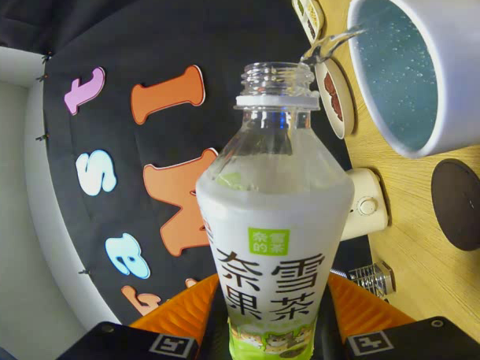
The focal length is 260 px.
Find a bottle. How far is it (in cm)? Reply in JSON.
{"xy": [275, 187], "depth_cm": 7.8}
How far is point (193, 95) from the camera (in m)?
0.788
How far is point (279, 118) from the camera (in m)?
0.087
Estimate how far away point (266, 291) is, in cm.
8.8
